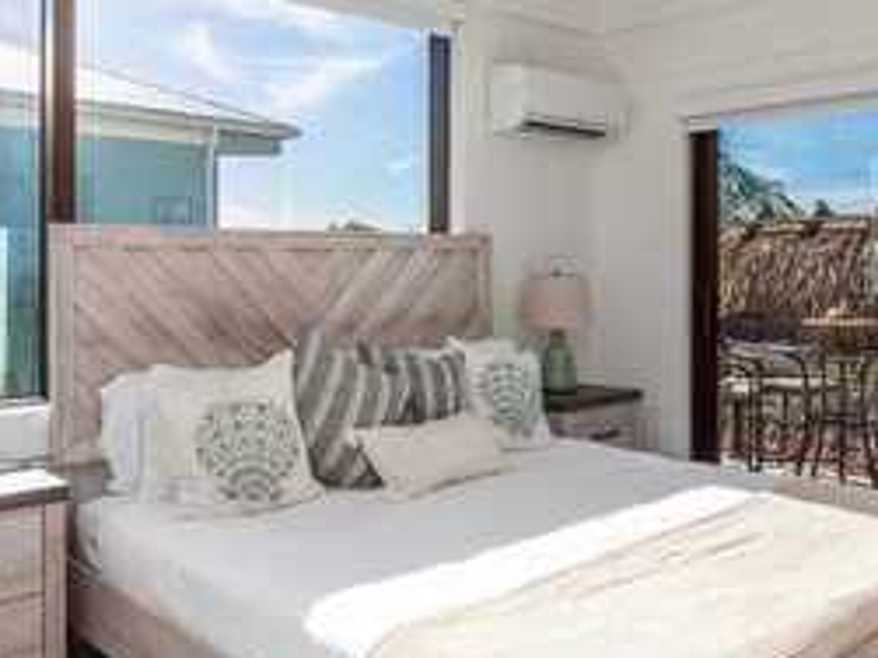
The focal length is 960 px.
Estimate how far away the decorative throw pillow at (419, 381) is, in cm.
339.3
